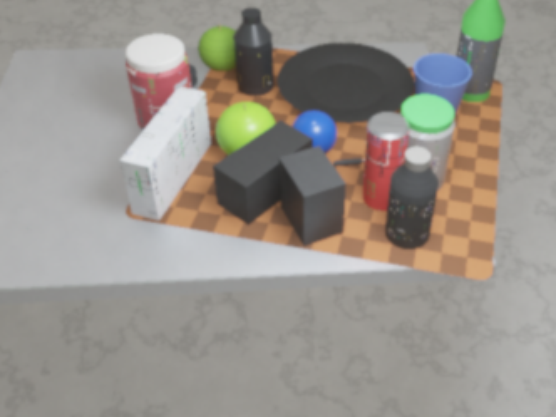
Prompt: how far away is the bottle at x=481, y=41 from the camera in this shot
(in mm) Roughly is fine.
Response: 1037mm or so.

Prompt: How big is the depth gap between the plate at x=345, y=81 and the box at x=166, y=153 in mm? Roughly is fine.
Response: The plate at x=345, y=81 is farther by 230mm.

Prompt: Estimate the distance from the camera to the cup at x=442, y=74. (in mm) Roughly is fine.
Response: Estimated at 1088mm.

Prompt: Looking at this photo, what's the depth of the spot at pixel x=283, y=36 in mm? Roughly is fine.
Response: It's roughly 2397mm from the lens.

Prompt: What is the distance between the camera and the spot at pixel x=257, y=148 in mm? Roughly is fine.
Response: 948mm from the camera.

